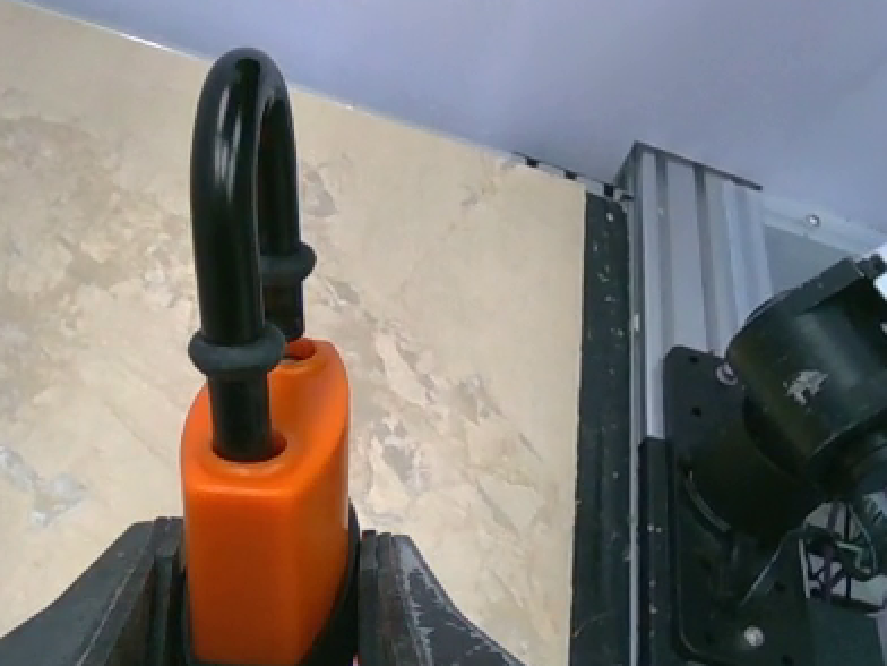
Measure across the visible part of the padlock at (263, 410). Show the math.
Real size ≈ 1.9 cm
Opposite edges: (191, 410), (347, 410)
Size in the image = 347 - 191 = 156 px
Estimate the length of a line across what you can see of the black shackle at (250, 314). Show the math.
Real size ≈ 4.4 cm
Opposite edges: (249, 461), (254, 51)
Size in the image = √((254 - 249)² + (461 - 51)²) = 410 px
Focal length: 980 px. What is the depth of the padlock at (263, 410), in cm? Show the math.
Depth = focal length · real size / size in the image = 980 · 1.9 / 156 = 11.9 cm
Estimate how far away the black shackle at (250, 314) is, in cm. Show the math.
Depth = focal length · real size / size in the image = 980 · 4.4 / 410 = 10.5 cm
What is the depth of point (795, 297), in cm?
42.2
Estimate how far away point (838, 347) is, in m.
0.406
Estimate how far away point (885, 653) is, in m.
0.487
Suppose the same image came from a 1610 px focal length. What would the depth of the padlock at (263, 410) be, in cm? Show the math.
Depth = focal length · real size / size in the image = 1610 · 1.9 / 156 = 19.6 cm
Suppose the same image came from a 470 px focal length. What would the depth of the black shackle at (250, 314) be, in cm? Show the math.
Depth = focal length · real size / size in the image = 470 · 4.4 / 410 = 5.0 cm
